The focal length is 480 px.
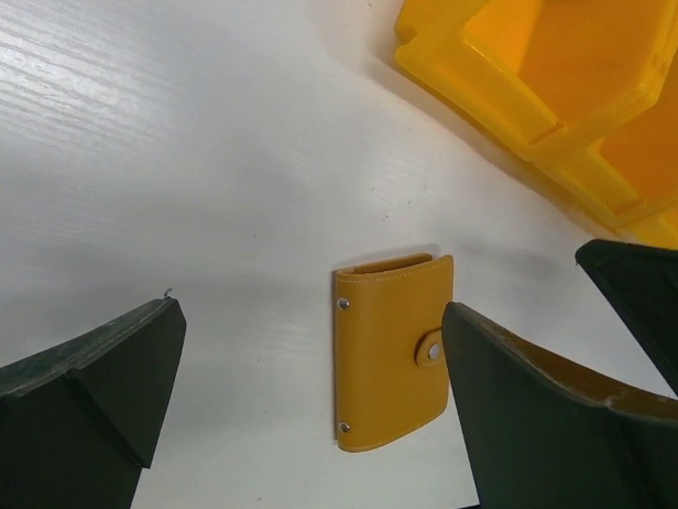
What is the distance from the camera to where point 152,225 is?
0.192 metres

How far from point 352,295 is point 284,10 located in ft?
0.447

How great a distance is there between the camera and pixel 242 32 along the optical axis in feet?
0.651

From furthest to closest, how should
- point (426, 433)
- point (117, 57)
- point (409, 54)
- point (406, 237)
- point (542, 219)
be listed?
point (542, 219)
point (426, 433)
point (406, 237)
point (409, 54)
point (117, 57)

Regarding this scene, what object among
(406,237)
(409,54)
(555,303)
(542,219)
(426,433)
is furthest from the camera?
(555,303)

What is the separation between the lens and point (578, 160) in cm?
28.1

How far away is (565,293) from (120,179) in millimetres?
347

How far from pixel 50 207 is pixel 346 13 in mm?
155

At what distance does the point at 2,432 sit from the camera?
67mm

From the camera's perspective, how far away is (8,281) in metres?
0.166

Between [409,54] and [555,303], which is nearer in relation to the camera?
[409,54]

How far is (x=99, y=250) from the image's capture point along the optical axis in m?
0.182

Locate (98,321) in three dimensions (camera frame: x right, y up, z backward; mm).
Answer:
(-96, -27, -187)

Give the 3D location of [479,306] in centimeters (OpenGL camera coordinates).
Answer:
(9.6, -3.6, -33.0)

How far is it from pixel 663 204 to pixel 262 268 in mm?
282

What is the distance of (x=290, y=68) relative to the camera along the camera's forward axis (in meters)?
0.214

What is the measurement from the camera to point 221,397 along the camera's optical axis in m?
0.226

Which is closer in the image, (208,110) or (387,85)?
(208,110)

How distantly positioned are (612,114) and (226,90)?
194 millimetres

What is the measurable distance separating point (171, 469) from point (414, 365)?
0.138 m

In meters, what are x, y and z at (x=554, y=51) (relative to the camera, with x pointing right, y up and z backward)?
(0.127, 0.120, -0.284)

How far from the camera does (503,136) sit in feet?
0.872
